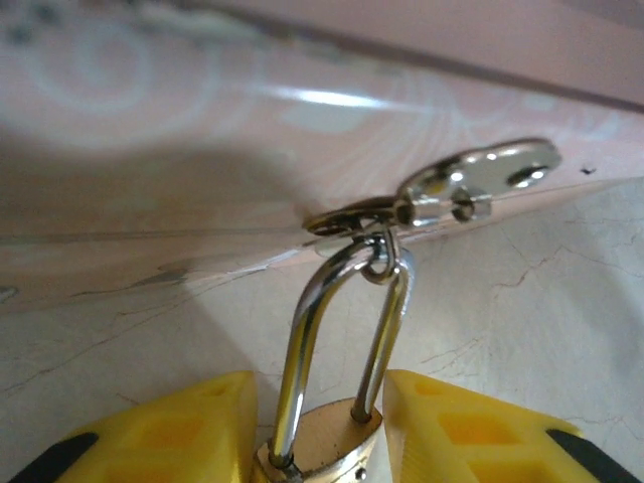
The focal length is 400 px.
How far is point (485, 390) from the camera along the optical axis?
144 millimetres

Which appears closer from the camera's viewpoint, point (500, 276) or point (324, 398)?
point (324, 398)

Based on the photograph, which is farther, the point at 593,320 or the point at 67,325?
the point at 593,320

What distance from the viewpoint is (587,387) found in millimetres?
180

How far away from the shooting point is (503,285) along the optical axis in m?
0.167

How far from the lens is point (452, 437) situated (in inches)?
2.78

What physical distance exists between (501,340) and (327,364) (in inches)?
3.28

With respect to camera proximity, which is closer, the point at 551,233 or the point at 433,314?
the point at 433,314

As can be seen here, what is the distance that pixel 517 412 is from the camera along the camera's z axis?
70 mm

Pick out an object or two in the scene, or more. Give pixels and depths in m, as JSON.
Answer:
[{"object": "small brass padlock", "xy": [322, 443], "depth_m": 0.093}]

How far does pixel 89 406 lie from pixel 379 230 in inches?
2.74

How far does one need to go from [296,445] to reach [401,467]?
0.099 feet

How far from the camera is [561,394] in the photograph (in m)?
0.169

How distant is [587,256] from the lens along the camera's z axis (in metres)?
0.215

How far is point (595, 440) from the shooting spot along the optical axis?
0.173 metres

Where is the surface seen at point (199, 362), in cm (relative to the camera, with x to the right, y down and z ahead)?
(-2.8, 2.9, 9.5)

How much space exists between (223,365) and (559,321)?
16.2cm

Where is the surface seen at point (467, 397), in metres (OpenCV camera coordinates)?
(0.029, 0.029, 0.074)
